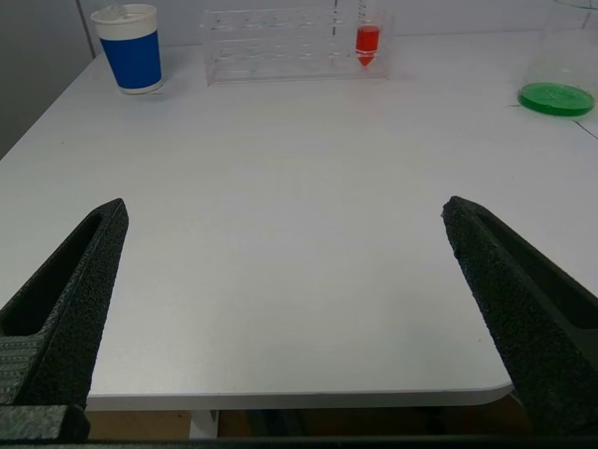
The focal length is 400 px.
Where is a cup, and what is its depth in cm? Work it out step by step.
Position in the image: (125, 22)
Endpoints: (105, 51), (159, 47)
Apparent size = √((159 − 105)² + (51 − 47)²) = 54 px
Actual size ≈ 6.6 cm
Depth = focal length × actual size / apparent size = 400 × 6.6 / 54 = 48.9 cm
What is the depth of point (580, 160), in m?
0.364
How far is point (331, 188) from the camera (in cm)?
35.1
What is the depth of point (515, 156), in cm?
37.4
